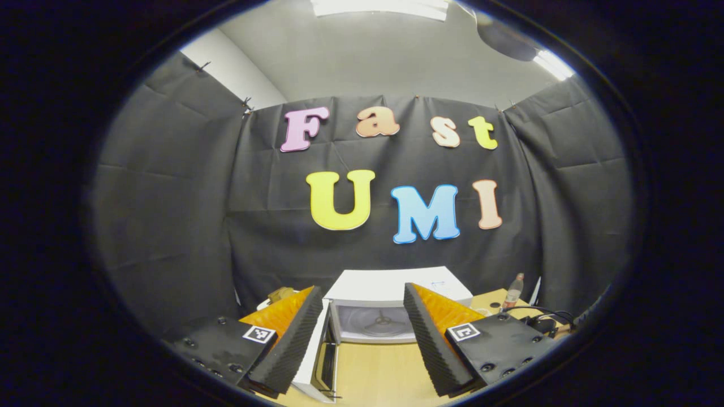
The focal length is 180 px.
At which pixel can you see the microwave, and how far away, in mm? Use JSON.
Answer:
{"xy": [395, 285], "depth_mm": 550}

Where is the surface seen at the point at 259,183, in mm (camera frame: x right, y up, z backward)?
(-572, 147, -884)

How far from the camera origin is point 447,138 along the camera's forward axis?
37.83 inches

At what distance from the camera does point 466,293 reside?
1.328 ft

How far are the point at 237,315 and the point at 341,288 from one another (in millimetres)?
776

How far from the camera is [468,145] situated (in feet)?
3.111

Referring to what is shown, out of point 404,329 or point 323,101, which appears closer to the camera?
point 404,329

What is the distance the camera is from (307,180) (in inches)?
35.68

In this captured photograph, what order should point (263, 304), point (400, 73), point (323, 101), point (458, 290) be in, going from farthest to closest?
point (400, 73) → point (323, 101) → point (263, 304) → point (458, 290)

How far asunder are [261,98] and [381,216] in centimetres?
227.8

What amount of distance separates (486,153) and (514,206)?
0.425 metres

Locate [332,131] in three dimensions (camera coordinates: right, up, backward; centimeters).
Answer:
(-17.7, 51.3, -98.0)

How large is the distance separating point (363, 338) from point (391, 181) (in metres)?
0.844

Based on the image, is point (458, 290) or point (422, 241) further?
point (422, 241)

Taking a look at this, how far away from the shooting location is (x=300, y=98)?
2.292 m

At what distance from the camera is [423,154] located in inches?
37.20

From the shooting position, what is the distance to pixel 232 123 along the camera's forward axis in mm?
844

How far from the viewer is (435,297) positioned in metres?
0.109
